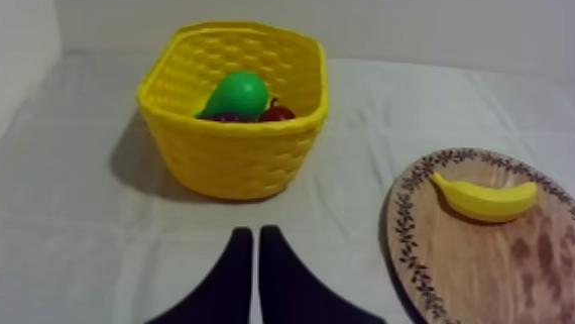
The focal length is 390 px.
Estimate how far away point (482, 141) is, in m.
0.49
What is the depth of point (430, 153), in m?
0.45
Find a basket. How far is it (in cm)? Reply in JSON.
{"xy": [233, 160], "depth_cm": 35.2}
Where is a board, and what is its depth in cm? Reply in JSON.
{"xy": [483, 257], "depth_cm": 33.4}
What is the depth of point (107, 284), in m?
0.32
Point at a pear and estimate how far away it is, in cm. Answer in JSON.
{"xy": [237, 95], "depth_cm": 45.3}
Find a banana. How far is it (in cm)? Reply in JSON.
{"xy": [485, 199], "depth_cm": 36.8}
